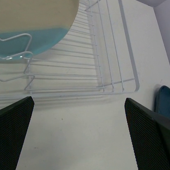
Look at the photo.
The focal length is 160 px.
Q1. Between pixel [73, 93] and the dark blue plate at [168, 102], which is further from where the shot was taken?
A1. The dark blue plate at [168, 102]

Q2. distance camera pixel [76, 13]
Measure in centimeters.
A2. 25.6 centimetres

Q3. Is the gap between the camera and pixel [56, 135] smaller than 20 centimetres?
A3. No

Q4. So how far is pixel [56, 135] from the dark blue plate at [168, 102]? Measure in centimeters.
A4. 46.9 centimetres

